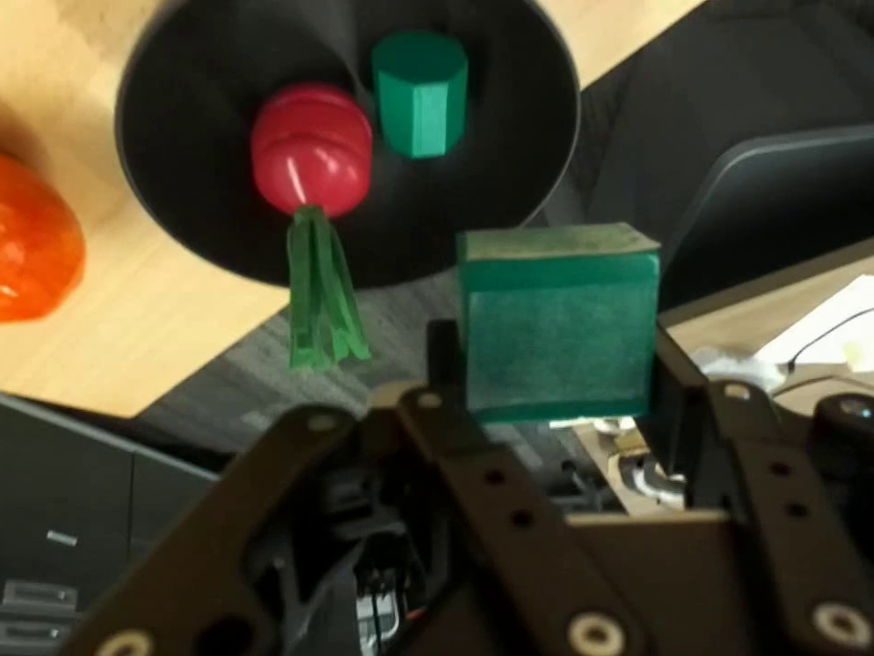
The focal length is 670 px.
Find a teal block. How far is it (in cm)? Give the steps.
Position in the image: (559, 333)
Endpoints: (460, 326), (655, 320)
Size in pixels = √((655 - 460)² + (326 - 320)²) = 195 px
Physical size ≈ 4.4 cm
Depth = focal length × physical size / size in pixels = 670 × 4.4 / 195 = 15.1 cm
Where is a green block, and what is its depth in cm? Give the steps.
Position in the image: (420, 100)
Endpoints: (374, 99), (466, 91)
Size in pixels = √((466 - 374)² + (99 - 91)²) = 92 px
Physical size ≈ 3.9 cm
Depth = focal length × physical size / size in pixels = 670 × 3.9 / 92 = 28.4 cm
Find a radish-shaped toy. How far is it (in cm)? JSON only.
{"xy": [312, 151], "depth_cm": 27.4}
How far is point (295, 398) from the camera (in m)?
2.060
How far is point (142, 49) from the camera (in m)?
0.218
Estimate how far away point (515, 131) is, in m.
0.300
